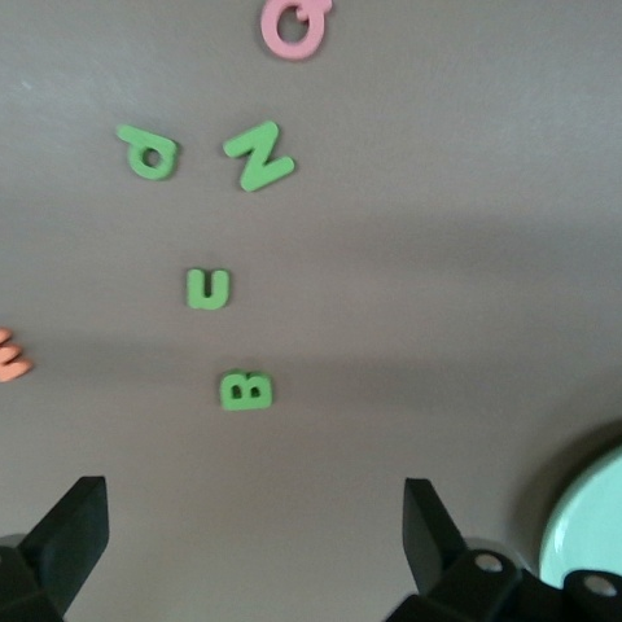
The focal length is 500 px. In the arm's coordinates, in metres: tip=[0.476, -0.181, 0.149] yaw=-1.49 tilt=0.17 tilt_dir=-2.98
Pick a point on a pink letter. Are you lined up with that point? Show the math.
Pink letter: pixel (270, 20)
Going straight down, the gripper lands at: (266, 350)
Error right in the image ≈ 0.006 m
Error up in the image ≈ 0.185 m
Image right, in the arm's axes = (cos(yaw), sin(yaw)) = (cos(-1.49), sin(-1.49)) = (0.081, -0.997)
Image up, in the arm's axes = (-sin(yaw), cos(yaw)) = (0.997, 0.081)
Move = error right * image right + error up * image up = 0.006 * (0.081, -0.997) + 0.185 * (0.997, 0.081) = (0.185, 0.009) m
Goal = tip + move = (0.476, -0.181) + (0.185, 0.009) = (0.661, -0.172) m
Length of the move = sqrt(0.185^2 + 0.009^2) = 0.185 m
Lined up (within 0.02 m)? 0.185 >= 0.02, so no
